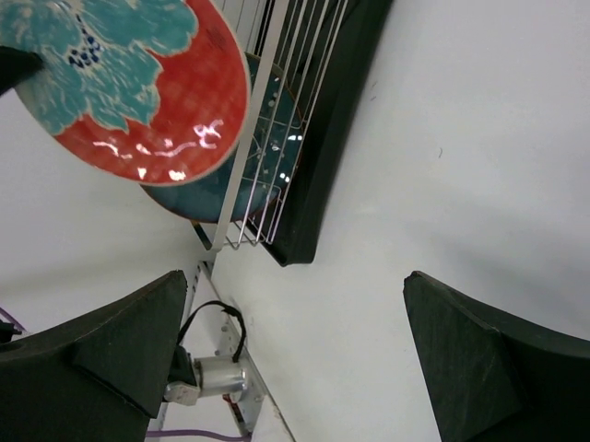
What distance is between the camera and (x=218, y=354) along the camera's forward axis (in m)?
0.730

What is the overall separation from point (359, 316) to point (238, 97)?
0.269 m

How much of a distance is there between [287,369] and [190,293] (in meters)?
0.497

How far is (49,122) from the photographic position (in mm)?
351

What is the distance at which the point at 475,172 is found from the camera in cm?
31.2

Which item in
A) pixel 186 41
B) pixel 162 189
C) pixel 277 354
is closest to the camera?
pixel 186 41

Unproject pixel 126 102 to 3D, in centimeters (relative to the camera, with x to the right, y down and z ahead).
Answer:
(-16.9, -11.9, 34.7)

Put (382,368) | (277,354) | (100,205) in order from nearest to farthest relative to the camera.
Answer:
1. (382,368)
2. (277,354)
3. (100,205)

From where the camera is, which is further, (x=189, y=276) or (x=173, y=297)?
(x=189, y=276)

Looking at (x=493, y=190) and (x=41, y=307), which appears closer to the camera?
(x=493, y=190)

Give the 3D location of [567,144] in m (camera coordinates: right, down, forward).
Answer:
(0.189, -0.058, 0.255)

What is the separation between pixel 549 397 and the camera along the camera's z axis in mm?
64

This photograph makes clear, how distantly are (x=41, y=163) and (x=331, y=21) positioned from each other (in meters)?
0.619

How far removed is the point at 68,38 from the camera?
1.022ft

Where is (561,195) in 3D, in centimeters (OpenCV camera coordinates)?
(18.4, -2.1, 25.4)

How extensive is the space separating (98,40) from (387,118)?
293 millimetres

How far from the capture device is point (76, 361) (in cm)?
7.5

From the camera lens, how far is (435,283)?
0.125 meters

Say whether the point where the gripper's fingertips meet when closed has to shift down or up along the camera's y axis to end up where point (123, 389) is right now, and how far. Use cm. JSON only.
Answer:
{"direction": "down", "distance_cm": 2.2}

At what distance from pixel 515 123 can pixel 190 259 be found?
31.70 inches

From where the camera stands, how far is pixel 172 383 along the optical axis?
1.842ft

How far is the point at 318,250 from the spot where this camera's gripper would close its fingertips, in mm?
348

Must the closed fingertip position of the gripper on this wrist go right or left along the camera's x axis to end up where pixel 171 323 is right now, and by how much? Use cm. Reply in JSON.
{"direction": "left", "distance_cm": 4.4}

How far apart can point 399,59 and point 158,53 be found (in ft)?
0.827

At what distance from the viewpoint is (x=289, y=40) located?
1.698 feet

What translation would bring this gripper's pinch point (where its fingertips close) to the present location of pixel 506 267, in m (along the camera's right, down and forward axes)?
(0.163, 0.011, 0.133)
